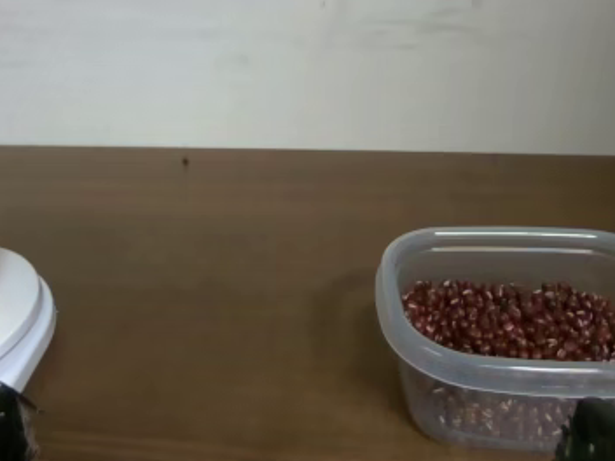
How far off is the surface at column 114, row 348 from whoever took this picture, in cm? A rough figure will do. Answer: approx. 36 cm
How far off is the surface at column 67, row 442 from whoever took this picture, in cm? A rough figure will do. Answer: approx. 30 cm
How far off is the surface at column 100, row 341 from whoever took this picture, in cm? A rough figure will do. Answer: approx. 36 cm
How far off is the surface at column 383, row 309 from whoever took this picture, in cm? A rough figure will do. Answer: approx. 28 cm
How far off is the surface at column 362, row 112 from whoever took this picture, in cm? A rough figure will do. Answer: approx. 60 cm
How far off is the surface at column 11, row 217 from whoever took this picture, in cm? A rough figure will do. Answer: approx. 50 cm
